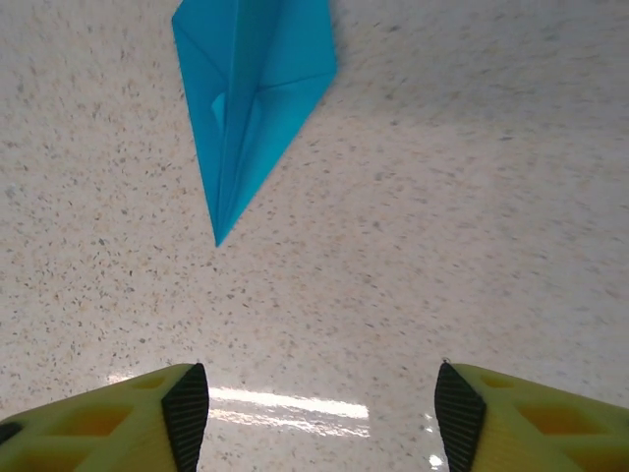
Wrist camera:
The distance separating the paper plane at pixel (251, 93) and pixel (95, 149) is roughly 5 in.
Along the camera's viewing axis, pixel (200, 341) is 11 in out.
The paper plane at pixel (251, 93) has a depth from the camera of 10 in.
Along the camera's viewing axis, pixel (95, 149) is 10 in out.
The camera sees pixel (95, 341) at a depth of 11 in.
